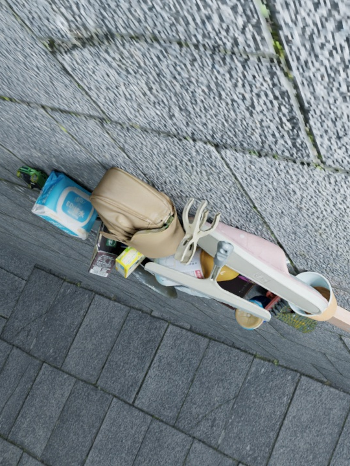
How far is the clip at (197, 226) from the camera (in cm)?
92.1
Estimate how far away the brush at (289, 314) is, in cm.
132.2
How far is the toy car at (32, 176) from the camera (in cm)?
119.2
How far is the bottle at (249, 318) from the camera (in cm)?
138.5
